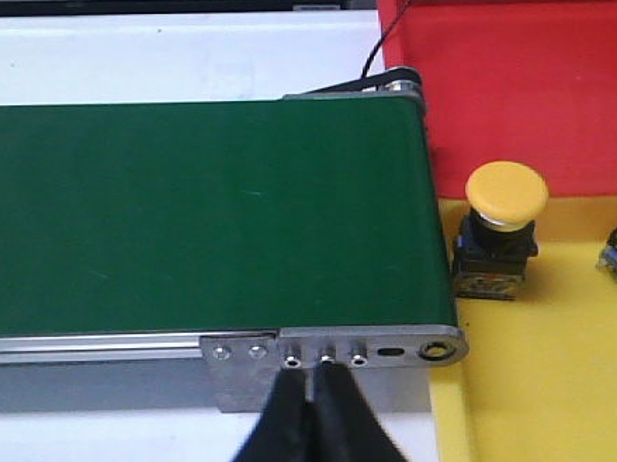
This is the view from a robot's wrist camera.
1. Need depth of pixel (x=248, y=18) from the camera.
563 millimetres
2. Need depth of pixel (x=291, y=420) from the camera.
92 millimetres
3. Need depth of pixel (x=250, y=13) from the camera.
570 millimetres
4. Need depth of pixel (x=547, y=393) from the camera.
342 millimetres
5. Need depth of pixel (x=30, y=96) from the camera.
507 millimetres
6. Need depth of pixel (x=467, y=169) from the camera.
444 millimetres
